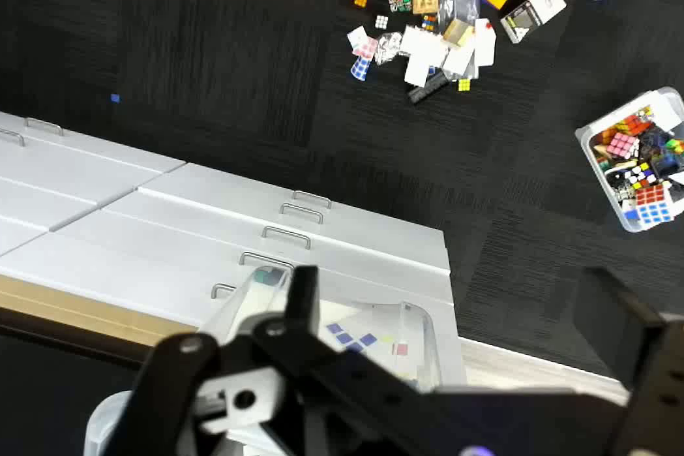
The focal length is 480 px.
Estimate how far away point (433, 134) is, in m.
1.402
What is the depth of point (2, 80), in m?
1.494
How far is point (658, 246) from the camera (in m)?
1.448
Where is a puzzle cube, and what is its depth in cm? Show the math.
Pixel: (653, 203)
Opposite edges: (650, 186), (658, 223)
Size in pixels = sqrt((658 - 650)^2 + (223 - 186)^2) = 38 px
True size ≈ 9.8 cm
Distance from the camera = focal length * true size / size in pixels = 480 * 9.8 / 38 = 123.8 cm
